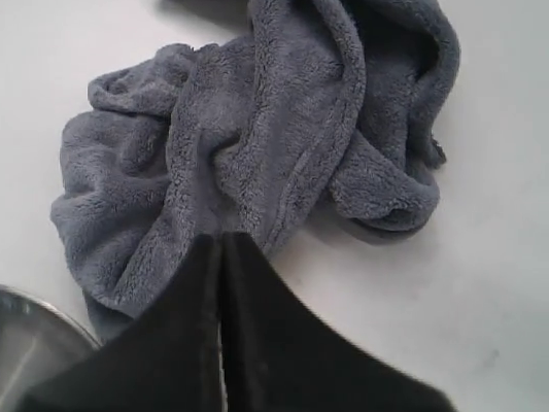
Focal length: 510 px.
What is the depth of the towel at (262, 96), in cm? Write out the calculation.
Actual size ≈ 23.3 cm
Endpoints: (61, 159), (455, 36)
Size in pixels = √((455 − 61)² + (159 − 36)²) = 413 px
Distance from the camera = focal length × actual size ÷ size in pixels = 510 × 23.3 ÷ 413 = 28.8 cm
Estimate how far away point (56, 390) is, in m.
0.059
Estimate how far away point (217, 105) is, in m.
0.286
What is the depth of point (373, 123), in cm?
30.4
